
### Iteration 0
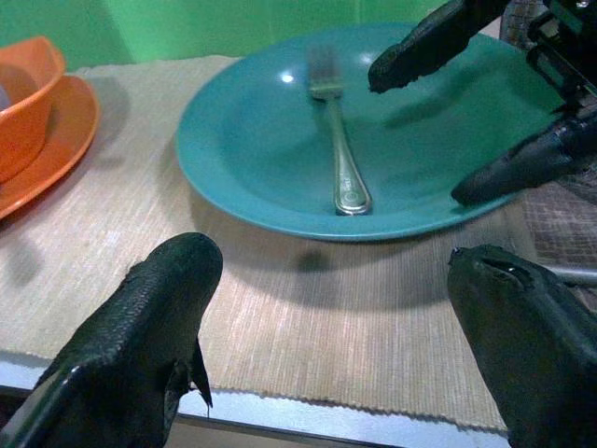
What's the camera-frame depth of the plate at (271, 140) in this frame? About 26.1 centimetres
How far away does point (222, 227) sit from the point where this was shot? About 22.0 centimetres
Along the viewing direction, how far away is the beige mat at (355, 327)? About 17.2 centimetres

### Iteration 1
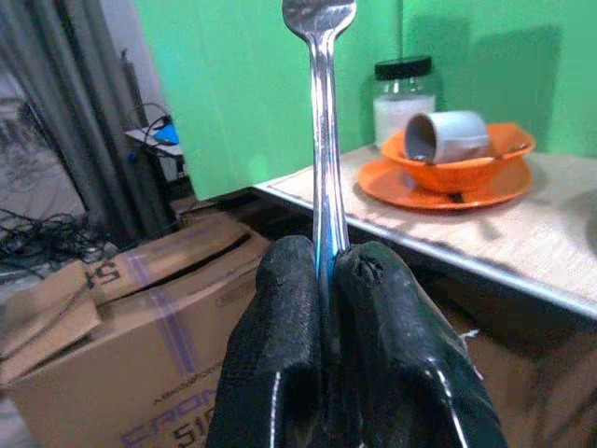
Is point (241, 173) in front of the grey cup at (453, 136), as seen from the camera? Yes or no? No

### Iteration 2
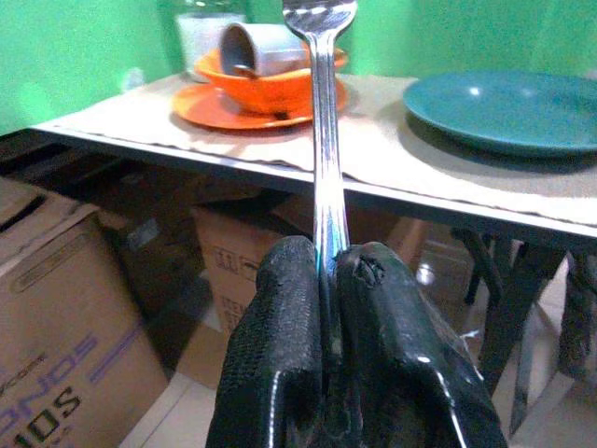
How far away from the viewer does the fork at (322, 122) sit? About 12.1 centimetres
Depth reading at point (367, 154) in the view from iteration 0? About 23.6 centimetres
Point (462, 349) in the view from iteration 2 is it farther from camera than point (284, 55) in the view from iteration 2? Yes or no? No
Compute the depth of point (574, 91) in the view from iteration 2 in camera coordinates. About 42.2 centimetres
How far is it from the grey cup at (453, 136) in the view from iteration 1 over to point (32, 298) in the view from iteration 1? About 75.7 centimetres
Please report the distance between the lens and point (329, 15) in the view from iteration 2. About 14.4 centimetres
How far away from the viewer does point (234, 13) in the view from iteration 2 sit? About 58.2 centimetres
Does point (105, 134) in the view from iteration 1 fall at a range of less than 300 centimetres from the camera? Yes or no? Yes
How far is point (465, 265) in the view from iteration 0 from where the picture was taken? About 9.1 centimetres
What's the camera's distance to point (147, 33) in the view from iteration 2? About 58.1 centimetres
